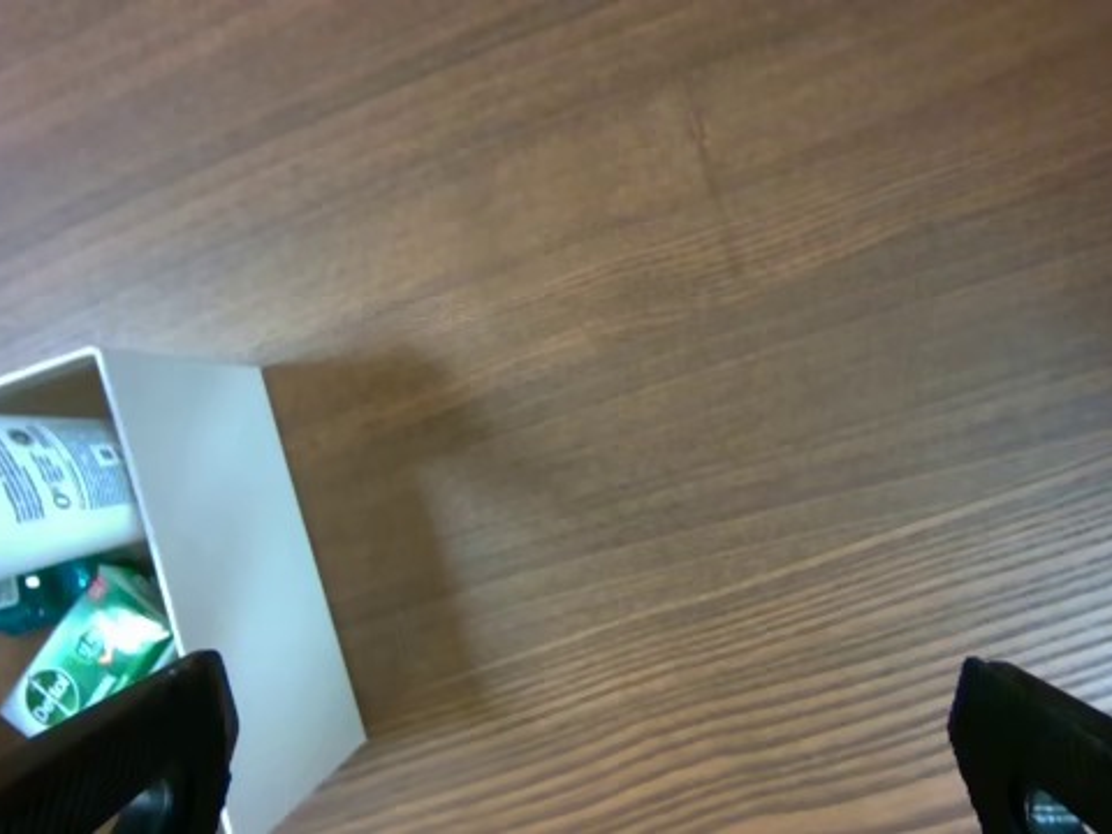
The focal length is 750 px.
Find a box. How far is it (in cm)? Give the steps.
Pixel: (188, 413)
Edge pixels: (66, 356), (351, 750)
Size in pixels = √((351 - 66)² + (750 - 356)²) = 486 px
Real size ≈ 20.1 cm
Depth = focal length × real size / size in pixels = 750 × 20.1 / 486 = 31.0 cm
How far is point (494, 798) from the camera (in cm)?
34.5
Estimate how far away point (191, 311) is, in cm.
36.7
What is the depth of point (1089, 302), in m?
0.32
